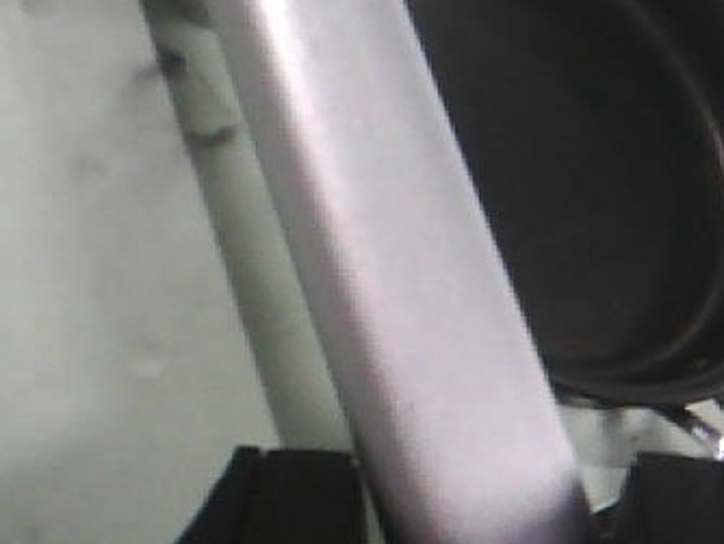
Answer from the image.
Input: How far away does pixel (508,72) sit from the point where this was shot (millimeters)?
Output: About 279 mm from the camera.
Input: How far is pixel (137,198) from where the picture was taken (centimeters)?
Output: Maybe 14.3 cm.
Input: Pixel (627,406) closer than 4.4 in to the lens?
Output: No.
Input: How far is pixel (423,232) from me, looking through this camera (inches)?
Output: Roughly 4.4 in from the viewpoint.
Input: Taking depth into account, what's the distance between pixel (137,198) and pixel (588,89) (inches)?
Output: Best guess: 7.1 in.
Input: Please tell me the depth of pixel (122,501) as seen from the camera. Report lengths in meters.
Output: Pixel (122,501) sits about 0.132 m away.
